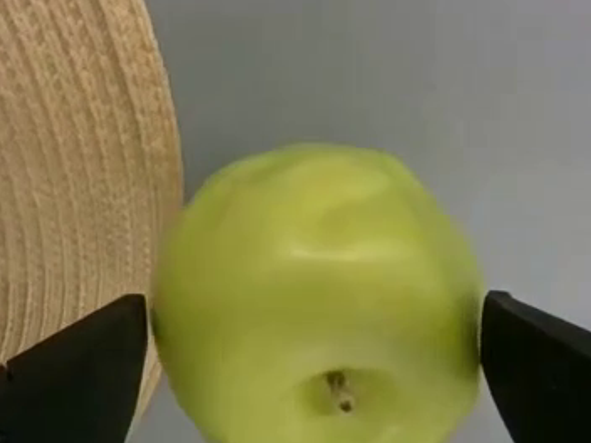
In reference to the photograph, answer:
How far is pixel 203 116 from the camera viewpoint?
0.137m

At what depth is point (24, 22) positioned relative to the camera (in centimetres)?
12.1

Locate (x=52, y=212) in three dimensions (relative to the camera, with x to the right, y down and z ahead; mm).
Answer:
(-65, -2, 143)

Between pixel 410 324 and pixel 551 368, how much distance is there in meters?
0.025

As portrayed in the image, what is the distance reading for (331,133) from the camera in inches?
5.55

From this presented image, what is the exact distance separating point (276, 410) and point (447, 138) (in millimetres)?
82

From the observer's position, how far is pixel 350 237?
99mm

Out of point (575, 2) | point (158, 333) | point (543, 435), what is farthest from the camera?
point (575, 2)

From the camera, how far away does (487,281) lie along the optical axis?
16.4cm

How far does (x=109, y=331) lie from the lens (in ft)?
0.282

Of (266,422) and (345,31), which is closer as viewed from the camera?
(266,422)

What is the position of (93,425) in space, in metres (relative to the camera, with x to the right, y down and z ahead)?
(-0.030, 0.031, 0.080)

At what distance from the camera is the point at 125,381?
0.091 meters

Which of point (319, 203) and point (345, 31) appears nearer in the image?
point (319, 203)

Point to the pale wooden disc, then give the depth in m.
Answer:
(7, 151), 0.135 m

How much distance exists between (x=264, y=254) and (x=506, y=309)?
43 mm

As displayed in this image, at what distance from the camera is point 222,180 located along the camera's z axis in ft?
0.360

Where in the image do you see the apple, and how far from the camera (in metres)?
(314, 311), 0.097 metres

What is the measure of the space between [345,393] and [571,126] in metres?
0.092
